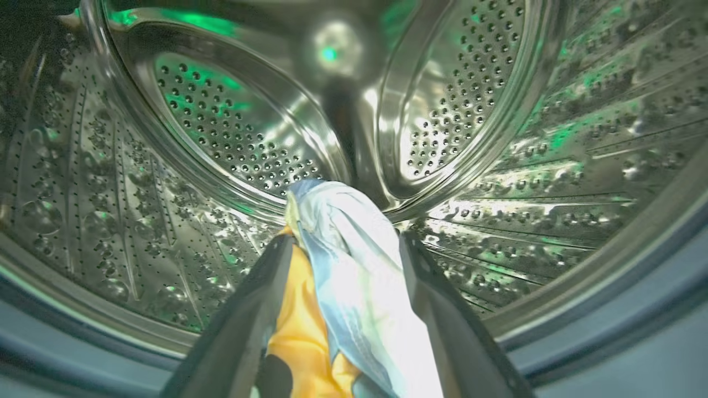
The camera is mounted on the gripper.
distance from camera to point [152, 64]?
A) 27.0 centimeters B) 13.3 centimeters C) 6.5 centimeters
A)
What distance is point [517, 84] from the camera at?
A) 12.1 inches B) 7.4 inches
A)
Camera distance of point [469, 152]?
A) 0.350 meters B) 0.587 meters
A)
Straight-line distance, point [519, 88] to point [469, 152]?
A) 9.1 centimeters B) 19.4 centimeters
A)
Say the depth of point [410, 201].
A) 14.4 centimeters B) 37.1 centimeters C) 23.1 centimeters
B)
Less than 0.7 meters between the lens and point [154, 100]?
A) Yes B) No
A)
